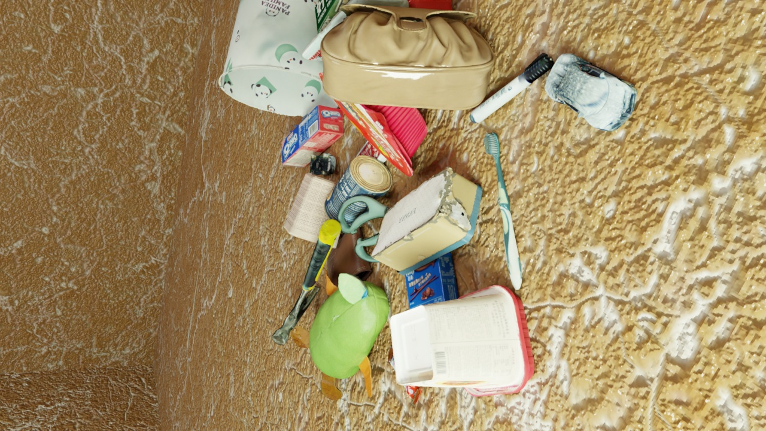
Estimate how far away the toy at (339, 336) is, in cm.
89.4
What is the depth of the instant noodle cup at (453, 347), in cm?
60.3
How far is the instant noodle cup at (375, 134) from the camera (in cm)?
77.5
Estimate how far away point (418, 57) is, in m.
0.612
